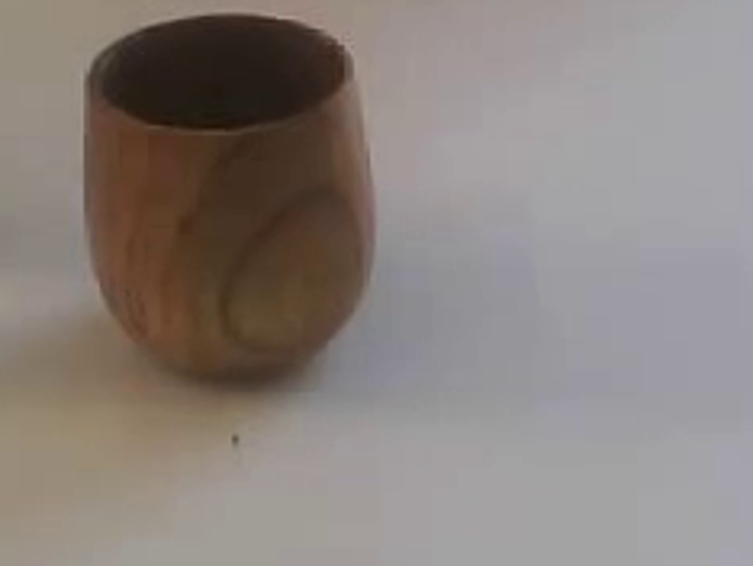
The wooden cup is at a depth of 412 mm.
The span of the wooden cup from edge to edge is 79 mm.
